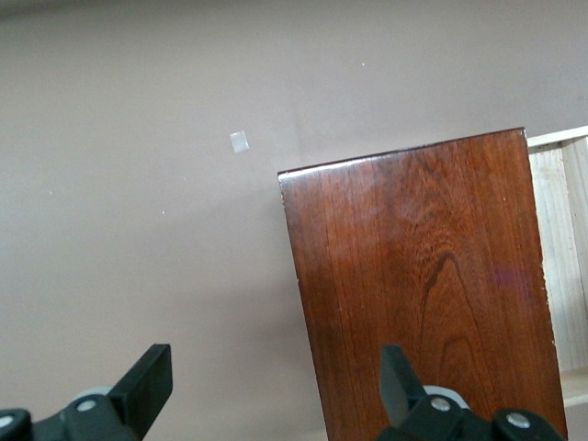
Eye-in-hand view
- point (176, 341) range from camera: 58.6 centimeters.
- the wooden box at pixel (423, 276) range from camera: 36.8 centimeters.
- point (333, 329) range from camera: 37.2 centimeters.
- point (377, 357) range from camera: 37.4 centimeters.
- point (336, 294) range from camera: 36.9 centimeters.
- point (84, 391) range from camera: 59.0 centimeters.
